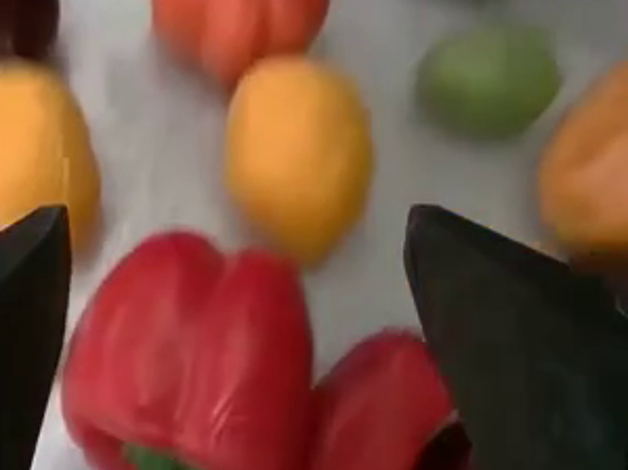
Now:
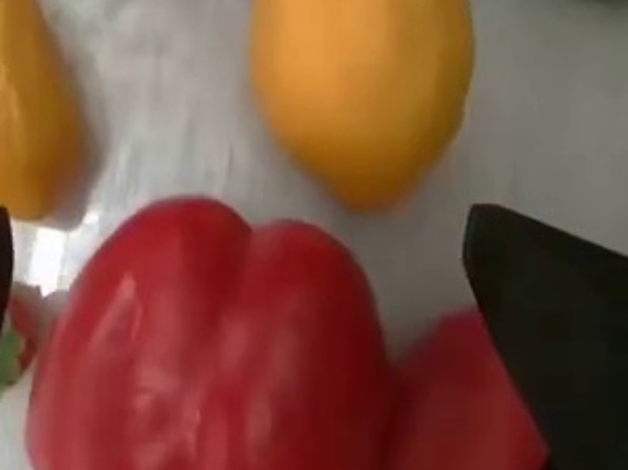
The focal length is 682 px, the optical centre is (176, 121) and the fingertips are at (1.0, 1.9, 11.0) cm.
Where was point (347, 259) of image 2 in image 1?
[294, 278]
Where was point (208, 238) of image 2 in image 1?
[196, 257]
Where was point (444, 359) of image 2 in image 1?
[358, 372]
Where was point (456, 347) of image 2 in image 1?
[368, 361]
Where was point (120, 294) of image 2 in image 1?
[132, 296]
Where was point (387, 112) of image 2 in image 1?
[316, 189]
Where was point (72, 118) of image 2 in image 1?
[95, 193]
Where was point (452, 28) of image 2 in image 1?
[359, 135]
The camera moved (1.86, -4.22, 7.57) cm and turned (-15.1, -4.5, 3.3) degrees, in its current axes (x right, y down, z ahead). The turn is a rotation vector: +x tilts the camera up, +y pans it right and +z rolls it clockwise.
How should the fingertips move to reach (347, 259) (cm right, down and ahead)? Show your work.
Match in image 1: (294, 278)
Lens distortion: small
Without the rotation = (294, 278) rotated by (15.1, 4.5, -3.3) degrees = (350, 88)
Disparity in y = 88 - 259 = -171 px
Pixels from centre = 88 - 121 = -33 px
Depth = (focal length × move down - pixels from centre × move ahead) / disparity = (682 × (-4.22) - (-33) × 7.57) / (-171) = (-2878.04 - (-249.81)) / (-171) = -2628.23 / (-171) = 15.4 cm
Right of the camera = (x - centre x) × depth / focal length = (347 - 176) × 15.4 / 682 = 3.9 cm
Down from the camera = (y - centre y) × depth / focal length = (259 - 121) × 15.4 / 682 = 3.1 cm
Offset = (right, down, depth) - fingertips = (3.9, 3.1, 15.4) - (1.0, 1.9, 11.0) = (2.9, 1.2, 4.4) cm
Is that point where the fingertips would close? no
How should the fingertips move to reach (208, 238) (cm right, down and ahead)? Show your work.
Match in image 1: (196, 257)
Lens distortion: small
Without the rotation = (196, 257) rotated by (15.1, 4.5, -3.3) degrees = (252, 73)
Disparity in y = 73 - 238 = -165 px
Pixels from centre = 73 - 121 = -48 px
Depth = (focal length × move down - pixels from centre × move ahead) / disparity = (682 × (-4.22) - (-48) × 7.57) / (-165) = (-2878.04 - (-363.36)) / (-165) = -2514.68 / (-165) = 15.2 cm
Right of the camera = (x - centre x) × depth / focal length = (208 - 176) × 15.2 / 682 = 0.7 cm
Down from the camera = (y - centre y) × depth / focal length = (238 - 121) × 15.2 / 682 = 2.6 cm
Offset = (right, down, depth) - fingertips = (0.7, 2.6, 15.2) - (1.0, 1.9, 11.0) = (-0.3, 0.7, 4.2) cm
Is that point where the fingertips would close? no
